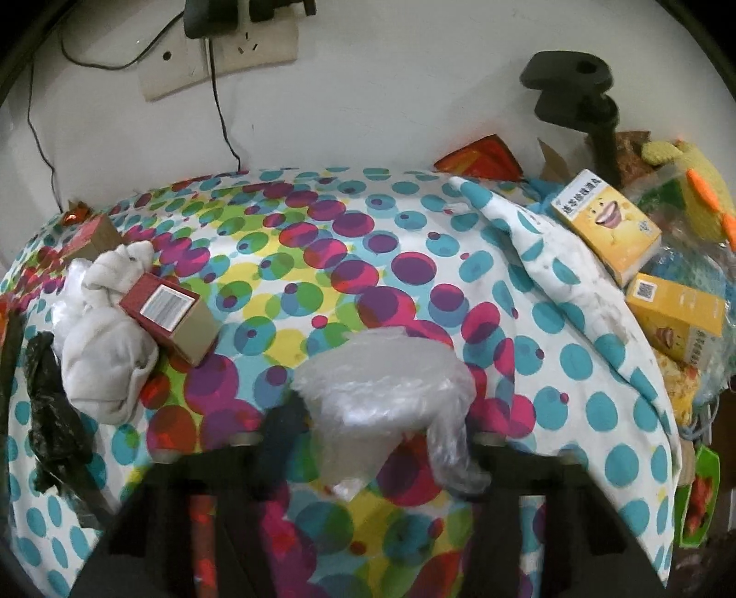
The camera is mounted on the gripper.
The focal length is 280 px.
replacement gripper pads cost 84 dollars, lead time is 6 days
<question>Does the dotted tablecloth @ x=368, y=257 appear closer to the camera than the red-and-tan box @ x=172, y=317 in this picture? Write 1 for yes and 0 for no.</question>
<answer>0</answer>
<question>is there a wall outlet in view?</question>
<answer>Yes, there's one on the wall at the top left.</answer>
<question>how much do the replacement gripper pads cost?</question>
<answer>84 dollars</answer>
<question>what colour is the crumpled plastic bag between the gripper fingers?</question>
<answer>clear, whitish</answer>
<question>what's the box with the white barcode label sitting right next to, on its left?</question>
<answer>a bundled white cloth</answer>
